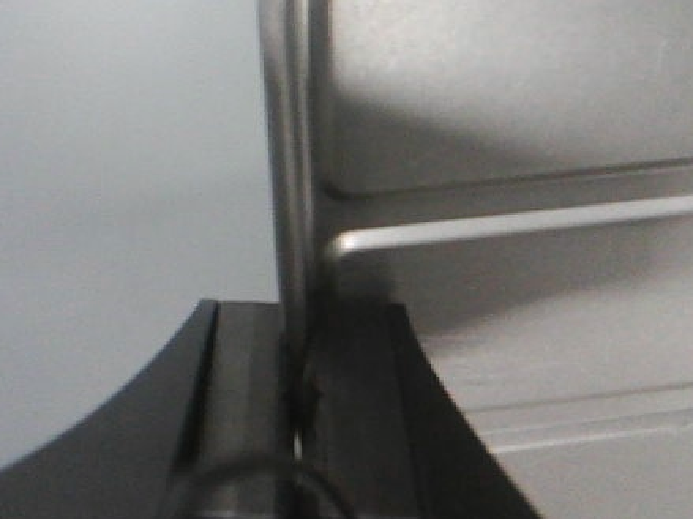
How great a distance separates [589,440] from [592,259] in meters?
0.040

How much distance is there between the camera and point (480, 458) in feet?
0.279

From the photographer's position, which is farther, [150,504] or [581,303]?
[581,303]

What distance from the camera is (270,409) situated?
0.096m

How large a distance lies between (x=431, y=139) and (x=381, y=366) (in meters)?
0.036

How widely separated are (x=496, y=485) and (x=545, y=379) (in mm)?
57

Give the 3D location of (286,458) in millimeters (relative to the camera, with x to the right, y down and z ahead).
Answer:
(-7, 22, 89)

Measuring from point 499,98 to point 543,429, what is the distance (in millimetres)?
62

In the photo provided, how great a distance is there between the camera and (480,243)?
0.120m

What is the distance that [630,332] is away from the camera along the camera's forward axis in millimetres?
131

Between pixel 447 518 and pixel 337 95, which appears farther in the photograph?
pixel 337 95

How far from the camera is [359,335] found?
0.106 m

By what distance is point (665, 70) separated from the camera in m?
0.117

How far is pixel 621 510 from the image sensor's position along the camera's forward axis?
157 millimetres

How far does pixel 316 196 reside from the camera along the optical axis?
0.362 ft

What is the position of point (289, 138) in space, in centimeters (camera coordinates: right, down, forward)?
(-0.7, -1.6, 10.2)

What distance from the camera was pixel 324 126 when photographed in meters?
0.108

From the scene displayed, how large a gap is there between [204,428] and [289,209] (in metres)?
0.032

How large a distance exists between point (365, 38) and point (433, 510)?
6.0 cm

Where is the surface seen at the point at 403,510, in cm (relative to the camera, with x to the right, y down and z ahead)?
(0.5, 2.3, 7.5)
